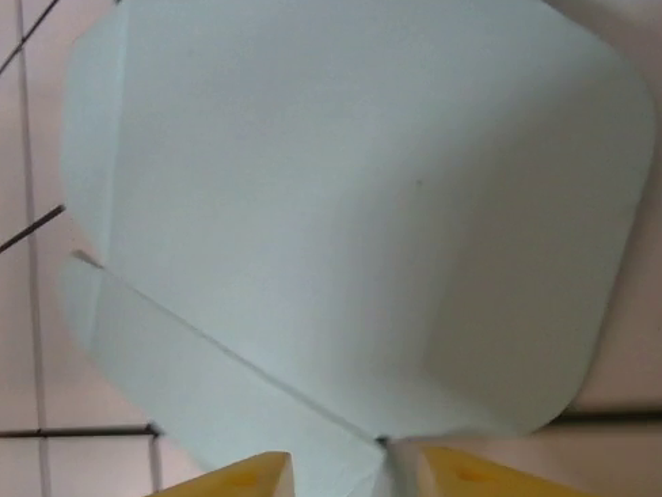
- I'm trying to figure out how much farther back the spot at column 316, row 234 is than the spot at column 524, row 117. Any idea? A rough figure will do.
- Around 0.03m, I think.
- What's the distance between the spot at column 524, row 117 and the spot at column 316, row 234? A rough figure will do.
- The distance is about 0.06m.
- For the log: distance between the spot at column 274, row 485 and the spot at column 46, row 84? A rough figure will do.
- About 0.26m apart.
